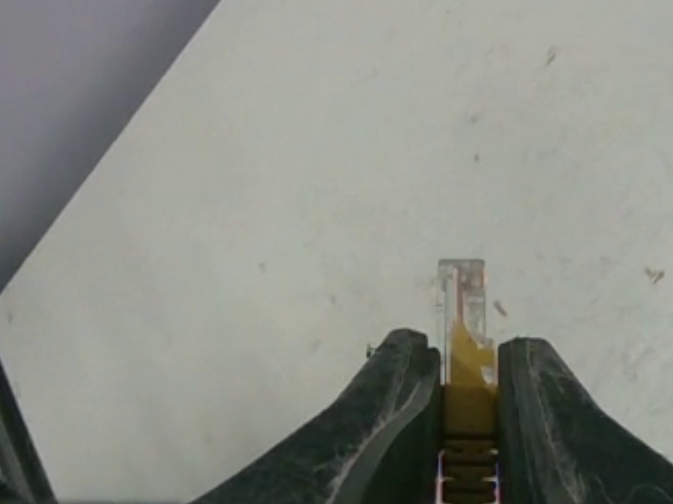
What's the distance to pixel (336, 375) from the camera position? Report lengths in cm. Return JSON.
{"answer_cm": 56.2}
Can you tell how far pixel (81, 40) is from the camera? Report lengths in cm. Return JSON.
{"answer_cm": 75.3}
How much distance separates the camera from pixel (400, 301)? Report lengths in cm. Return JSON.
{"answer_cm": 54.5}
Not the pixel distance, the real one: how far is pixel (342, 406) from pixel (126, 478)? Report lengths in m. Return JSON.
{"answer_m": 0.590}
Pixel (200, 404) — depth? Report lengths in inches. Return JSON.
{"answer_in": 24.9}
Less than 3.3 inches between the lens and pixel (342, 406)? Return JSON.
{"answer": false}
